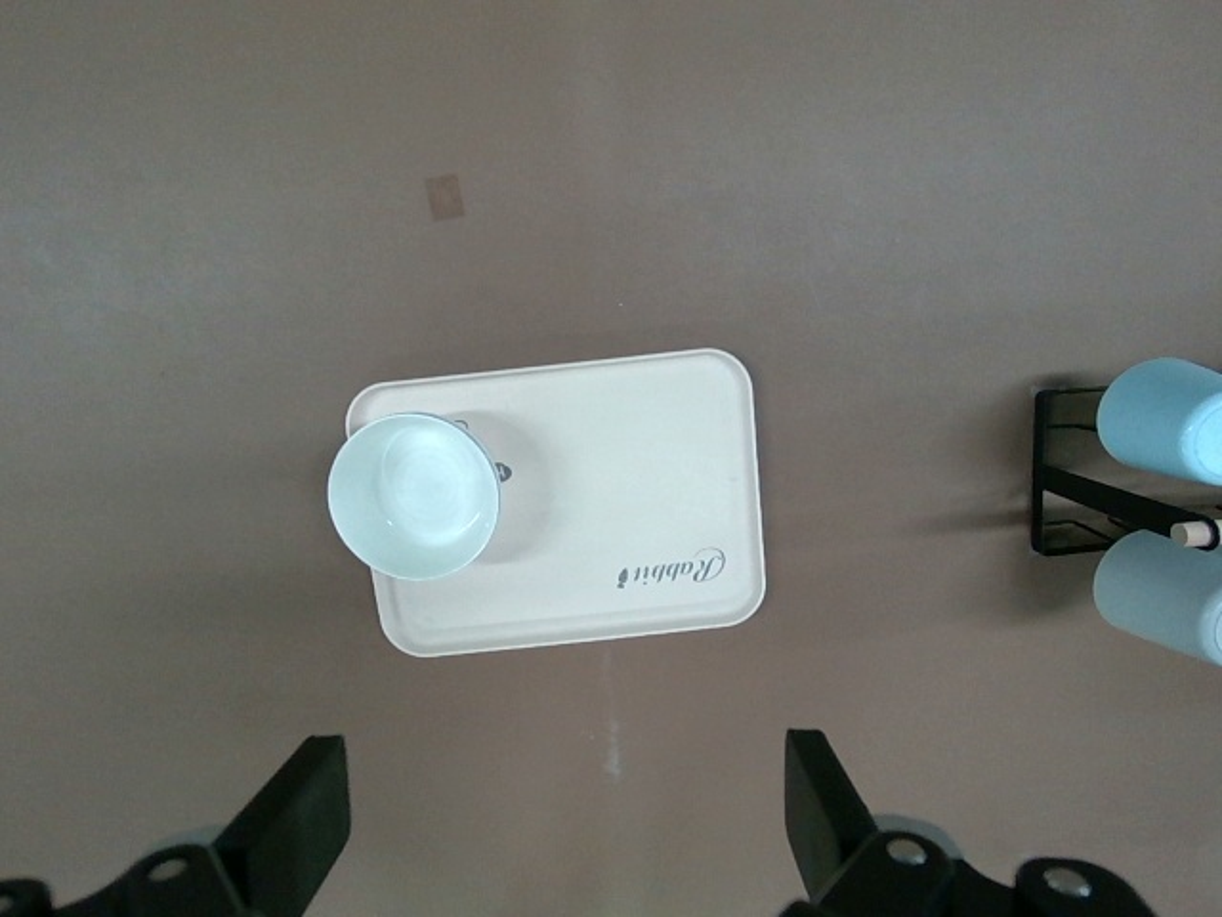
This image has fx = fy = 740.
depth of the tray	574 millimeters.
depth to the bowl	554 millimeters.
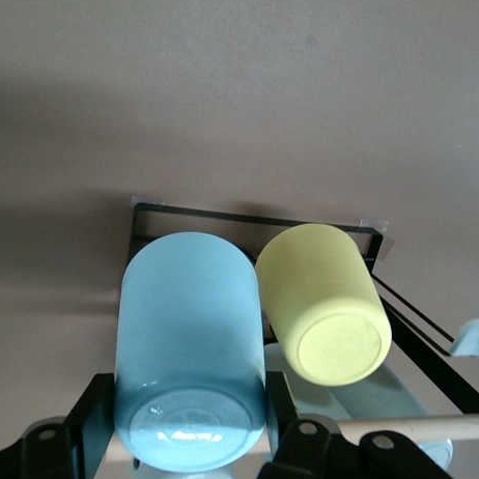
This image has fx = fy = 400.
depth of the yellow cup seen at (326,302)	206 millimeters.
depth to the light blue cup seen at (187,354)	139 millimeters.
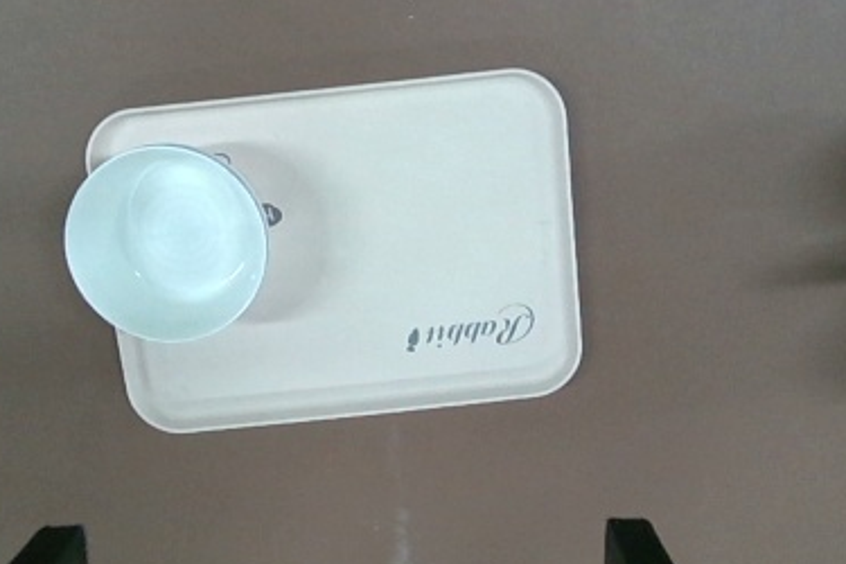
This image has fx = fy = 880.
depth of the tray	577 millimeters.
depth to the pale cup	554 millimeters.
